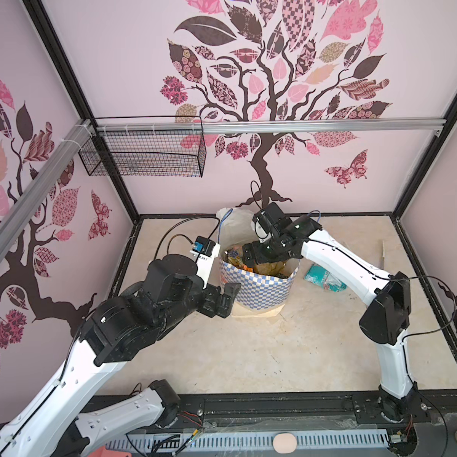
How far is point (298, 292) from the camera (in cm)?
99.2
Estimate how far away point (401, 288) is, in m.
0.515
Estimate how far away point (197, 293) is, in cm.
50.9
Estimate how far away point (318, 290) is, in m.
0.993
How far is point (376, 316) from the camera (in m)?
0.515
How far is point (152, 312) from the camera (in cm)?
41.2
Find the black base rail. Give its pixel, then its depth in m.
(427, 429), 0.740 m
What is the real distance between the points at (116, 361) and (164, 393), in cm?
34.0
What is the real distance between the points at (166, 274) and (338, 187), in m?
0.966
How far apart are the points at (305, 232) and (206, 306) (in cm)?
25.8
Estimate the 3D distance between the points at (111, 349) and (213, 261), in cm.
22.3
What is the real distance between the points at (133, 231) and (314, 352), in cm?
92.7
